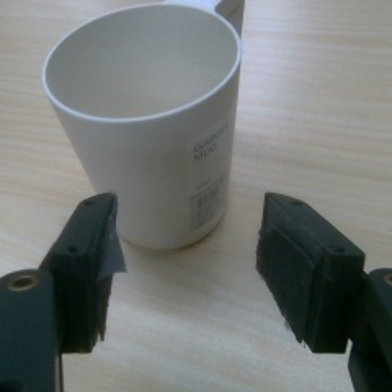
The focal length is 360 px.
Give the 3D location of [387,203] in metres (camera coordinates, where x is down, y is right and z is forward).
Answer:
(0.004, 0.105, 0.208)

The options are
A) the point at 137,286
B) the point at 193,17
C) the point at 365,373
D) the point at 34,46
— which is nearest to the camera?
the point at 365,373

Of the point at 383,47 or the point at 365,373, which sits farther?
the point at 383,47

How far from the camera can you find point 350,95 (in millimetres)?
262

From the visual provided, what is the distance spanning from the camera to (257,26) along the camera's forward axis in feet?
1.061

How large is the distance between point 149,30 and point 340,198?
0.138 meters

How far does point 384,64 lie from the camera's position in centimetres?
28.1

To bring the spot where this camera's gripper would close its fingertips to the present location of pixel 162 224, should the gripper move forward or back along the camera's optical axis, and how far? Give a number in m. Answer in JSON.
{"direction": "forward", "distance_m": 0.055}

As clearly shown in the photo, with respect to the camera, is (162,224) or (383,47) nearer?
(162,224)

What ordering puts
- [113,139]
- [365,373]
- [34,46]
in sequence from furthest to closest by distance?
[34,46] > [113,139] > [365,373]

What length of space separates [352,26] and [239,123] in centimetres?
15.2

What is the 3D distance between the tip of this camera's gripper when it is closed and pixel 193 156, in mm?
31

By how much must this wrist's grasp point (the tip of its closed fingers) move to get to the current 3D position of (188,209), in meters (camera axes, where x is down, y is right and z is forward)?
(0.000, 0.000, 0.051)

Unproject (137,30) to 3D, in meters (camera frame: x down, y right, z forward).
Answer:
(-0.074, -0.026, 0.157)

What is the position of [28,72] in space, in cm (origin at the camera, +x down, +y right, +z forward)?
(-11.0, -14.9, 30.1)

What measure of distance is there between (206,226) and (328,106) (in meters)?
0.135

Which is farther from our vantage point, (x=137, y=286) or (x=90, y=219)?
(x=137, y=286)

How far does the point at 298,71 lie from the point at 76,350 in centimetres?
26.7

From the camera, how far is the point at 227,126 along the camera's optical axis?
0.463 feet

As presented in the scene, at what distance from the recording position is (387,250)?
0.190 m

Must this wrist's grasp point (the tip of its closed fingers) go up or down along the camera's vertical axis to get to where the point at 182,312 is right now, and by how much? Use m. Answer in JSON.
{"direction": "down", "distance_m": 0.050}

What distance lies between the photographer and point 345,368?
0.519 feet

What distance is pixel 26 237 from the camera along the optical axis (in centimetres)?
20.0

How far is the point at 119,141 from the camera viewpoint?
120 millimetres

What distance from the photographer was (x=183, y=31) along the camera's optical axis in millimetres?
155

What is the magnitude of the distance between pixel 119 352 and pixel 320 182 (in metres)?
0.146

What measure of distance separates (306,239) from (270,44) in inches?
10.48
